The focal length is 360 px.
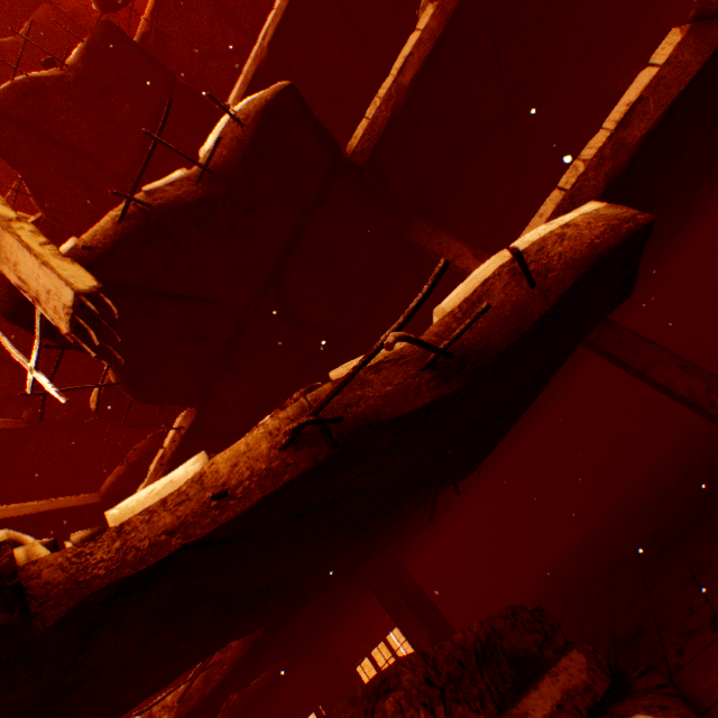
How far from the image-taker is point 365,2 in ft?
21.8

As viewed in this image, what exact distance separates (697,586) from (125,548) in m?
4.80

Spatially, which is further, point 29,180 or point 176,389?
point 29,180

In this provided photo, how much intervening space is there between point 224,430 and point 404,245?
4768 mm

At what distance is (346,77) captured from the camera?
23.8ft

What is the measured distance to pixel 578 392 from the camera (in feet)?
37.0

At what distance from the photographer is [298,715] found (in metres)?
12.4

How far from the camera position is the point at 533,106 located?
22.0 feet

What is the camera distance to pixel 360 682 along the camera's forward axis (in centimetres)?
1409

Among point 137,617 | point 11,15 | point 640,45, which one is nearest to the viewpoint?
point 137,617

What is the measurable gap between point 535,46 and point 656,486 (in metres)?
8.31

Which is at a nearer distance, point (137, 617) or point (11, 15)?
point (137, 617)

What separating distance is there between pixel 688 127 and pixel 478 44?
282cm

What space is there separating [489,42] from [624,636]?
742cm

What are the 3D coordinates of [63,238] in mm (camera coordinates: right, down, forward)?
(-7083, -2890, 8602)

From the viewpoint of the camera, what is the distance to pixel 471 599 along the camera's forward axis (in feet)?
39.9

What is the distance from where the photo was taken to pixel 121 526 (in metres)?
1.66

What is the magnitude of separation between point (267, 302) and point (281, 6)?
201 inches

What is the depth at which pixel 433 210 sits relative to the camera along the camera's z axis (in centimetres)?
672

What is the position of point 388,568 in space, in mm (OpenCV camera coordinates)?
(493, 3470, 5953)

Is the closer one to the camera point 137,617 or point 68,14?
point 137,617

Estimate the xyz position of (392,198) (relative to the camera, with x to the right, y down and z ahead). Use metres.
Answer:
(0.50, -2.44, 5.45)

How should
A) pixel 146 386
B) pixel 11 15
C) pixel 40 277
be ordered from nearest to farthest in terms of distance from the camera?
pixel 40 277 → pixel 146 386 → pixel 11 15
